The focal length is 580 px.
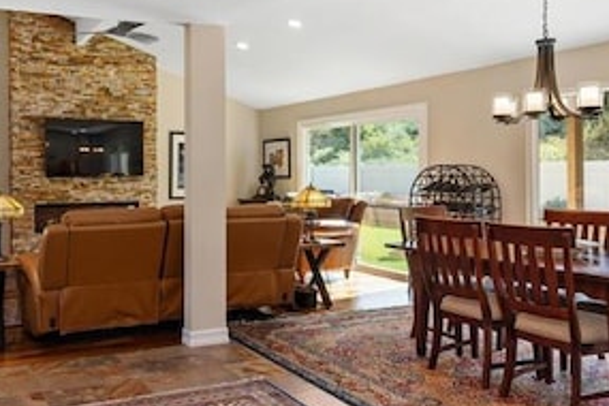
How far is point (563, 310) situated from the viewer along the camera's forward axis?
10.7 ft

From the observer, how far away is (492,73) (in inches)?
259

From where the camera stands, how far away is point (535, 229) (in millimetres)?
3271

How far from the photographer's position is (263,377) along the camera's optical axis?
360 cm

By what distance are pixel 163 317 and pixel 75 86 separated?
459cm

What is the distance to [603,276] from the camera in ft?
10.4

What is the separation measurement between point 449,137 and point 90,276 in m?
4.49

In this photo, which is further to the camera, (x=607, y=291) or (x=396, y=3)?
(x=396, y=3)

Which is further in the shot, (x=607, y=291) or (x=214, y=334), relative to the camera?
(x=214, y=334)

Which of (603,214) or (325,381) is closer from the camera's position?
(325,381)

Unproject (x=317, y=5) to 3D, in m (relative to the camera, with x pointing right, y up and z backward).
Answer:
(0.07, 1.94, -5.85)

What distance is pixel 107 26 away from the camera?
718 centimetres

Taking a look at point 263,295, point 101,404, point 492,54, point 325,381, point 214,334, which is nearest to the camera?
point 101,404

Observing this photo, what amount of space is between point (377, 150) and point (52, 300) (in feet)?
17.1

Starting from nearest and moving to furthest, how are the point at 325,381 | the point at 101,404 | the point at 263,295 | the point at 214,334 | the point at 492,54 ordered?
the point at 101,404, the point at 325,381, the point at 214,334, the point at 263,295, the point at 492,54

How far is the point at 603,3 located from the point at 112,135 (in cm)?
575

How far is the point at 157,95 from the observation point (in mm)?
8655

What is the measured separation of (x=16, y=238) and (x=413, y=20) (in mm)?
5379

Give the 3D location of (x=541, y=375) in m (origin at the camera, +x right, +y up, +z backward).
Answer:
(1.31, -1.00, -3.88)

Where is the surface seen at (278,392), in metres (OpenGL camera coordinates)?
(-0.18, -1.06, -3.36)

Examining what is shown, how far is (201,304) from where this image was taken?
13.9 ft

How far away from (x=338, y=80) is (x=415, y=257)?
4296 millimetres

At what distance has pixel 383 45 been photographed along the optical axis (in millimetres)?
6575
